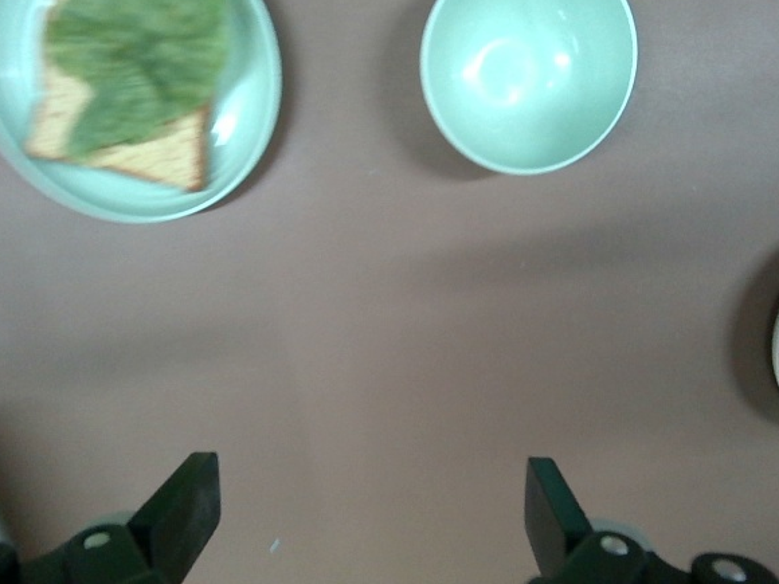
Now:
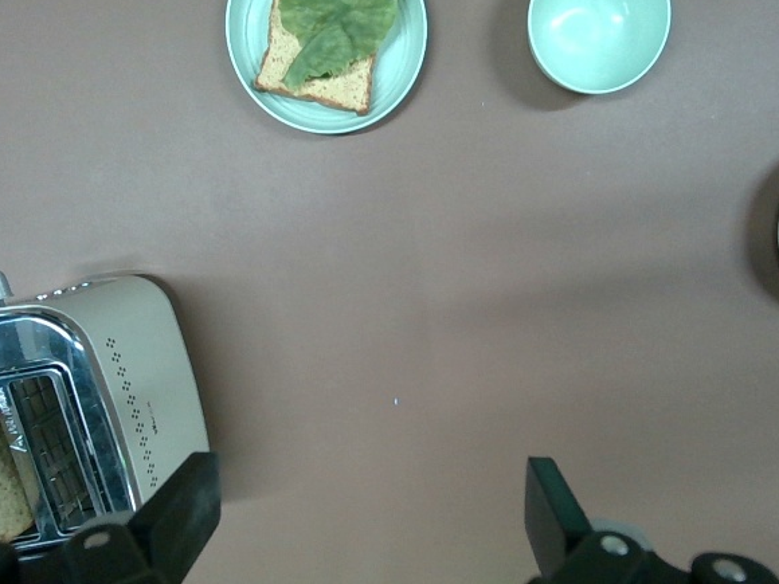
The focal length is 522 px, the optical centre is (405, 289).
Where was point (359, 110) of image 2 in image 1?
[189, 187]
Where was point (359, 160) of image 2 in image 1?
[200, 249]
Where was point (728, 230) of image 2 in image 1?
[707, 337]
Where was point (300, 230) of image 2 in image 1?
[127, 341]
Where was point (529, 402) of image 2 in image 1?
[445, 543]
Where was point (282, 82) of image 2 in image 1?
[65, 150]
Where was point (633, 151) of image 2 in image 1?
[583, 235]
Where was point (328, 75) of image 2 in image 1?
[132, 141]
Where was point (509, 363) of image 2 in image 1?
[418, 500]
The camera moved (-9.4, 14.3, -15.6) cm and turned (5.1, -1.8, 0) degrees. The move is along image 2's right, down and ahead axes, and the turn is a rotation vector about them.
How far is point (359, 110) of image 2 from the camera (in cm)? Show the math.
Same point in image 1: (189, 187)
Lens distortion: small
With the camera's turn undone = (189, 187) rotated by (-5.1, 1.8, 0) degrees = (211, 235)
Disparity in x = 211 - 359 = -148 px
Pixels from centre = 211 - 405 = -194 px
Depth = (focal length * move right - pixels from centre * move ahead) / disparity = (522 * (-9.4) - (-194) * (-15.6)) / (-148) = (-4906.8 - 3026.4) / (-148) = -7933.2 / (-148) = 53.6 cm
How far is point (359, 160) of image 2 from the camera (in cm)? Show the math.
Same point in image 1: (200, 249)
Lens distortion: small
With the camera's turn undone = (200, 249) rotated by (-5.1, 1.8, 0) degrees = (219, 296)
Disparity in x = 219 - 359 = -140 px
Pixels from centre = 219 - 405 = -186 px
Depth = (focal length * move right - pixels from centre * move ahead) / disparity = (522 * (-9.4) - (-186) * (-15.6)) / (-140) = (-4906.8 - 2901.6) / (-140) = -7808.4 / (-140) = 55.8 cm
